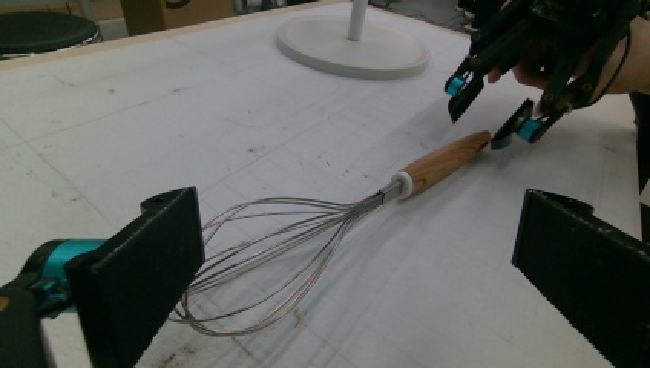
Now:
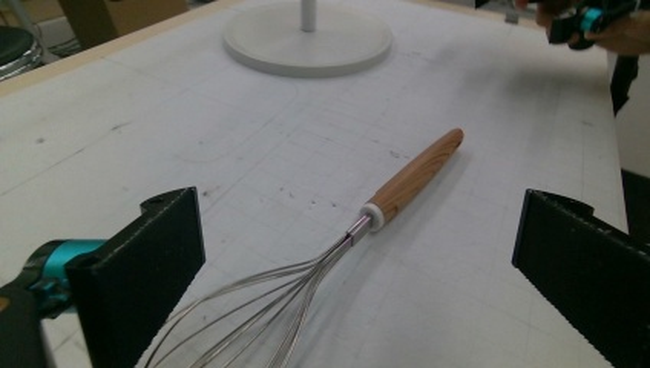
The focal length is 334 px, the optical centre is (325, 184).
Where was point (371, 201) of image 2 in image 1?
[403, 170]
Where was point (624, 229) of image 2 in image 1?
[639, 237]
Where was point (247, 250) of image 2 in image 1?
[285, 198]
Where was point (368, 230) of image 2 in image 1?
[396, 197]
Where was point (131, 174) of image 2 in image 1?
[187, 126]
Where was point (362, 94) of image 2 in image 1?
[398, 96]
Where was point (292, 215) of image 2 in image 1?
[327, 178]
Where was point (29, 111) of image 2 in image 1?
[104, 68]
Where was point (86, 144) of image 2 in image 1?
[150, 99]
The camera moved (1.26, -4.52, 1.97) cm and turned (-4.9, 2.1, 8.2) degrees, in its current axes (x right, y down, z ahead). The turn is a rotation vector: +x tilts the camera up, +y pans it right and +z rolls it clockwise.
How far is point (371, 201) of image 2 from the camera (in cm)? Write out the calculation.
Same point in image 1: (403, 170)
Lens distortion: small
With the camera's turn undone = (403, 170) rotated by (4.9, -2.1, -8.2) degrees = (386, 131)
Disparity in y = 131 - 201 = -70 px
Pixels from centre = 131 - 184 = -53 px
Depth = (focal length * move down - pixels from centre * move ahead) / disparity = (334 * (-4.52) - (-53) * 1.97) / (-70) = (-1509.68 - (-104.41)) / (-70) = -1405.27 / (-70) = 20.1 cm
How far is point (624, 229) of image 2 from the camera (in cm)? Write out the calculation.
Same point in image 1: (639, 237)
Lens distortion: small
With the camera's turn undone = (639, 237) rotated by (4.9, -2.1, -8.2) degrees = (618, 164)
Disparity in y = 164 - 229 = -65 px
Pixels from centre = 164 - 184 = -20 px
Depth = (focal length * move down - pixels from centre * move ahead) / disparity = (334 * (-4.52) - (-20) * 1.97) / (-65) = (-1509.68 - (-39.4)) / (-65) = -1470.28 / (-65) = 22.6 cm
